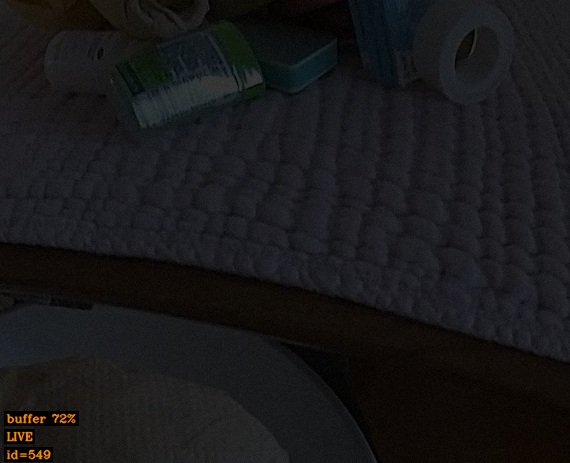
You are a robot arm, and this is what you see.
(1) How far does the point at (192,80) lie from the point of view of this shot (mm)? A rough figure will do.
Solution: 218 mm.
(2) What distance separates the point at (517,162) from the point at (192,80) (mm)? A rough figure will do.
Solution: 139 mm.
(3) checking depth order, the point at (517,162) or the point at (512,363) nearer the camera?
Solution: The point at (512,363).
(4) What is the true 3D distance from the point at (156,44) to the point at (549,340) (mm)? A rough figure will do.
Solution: 181 mm.
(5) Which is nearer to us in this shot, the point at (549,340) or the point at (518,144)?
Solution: The point at (549,340).
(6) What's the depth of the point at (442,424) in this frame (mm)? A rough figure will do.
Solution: 1033 mm.
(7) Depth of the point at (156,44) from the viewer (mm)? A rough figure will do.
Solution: 215 mm.
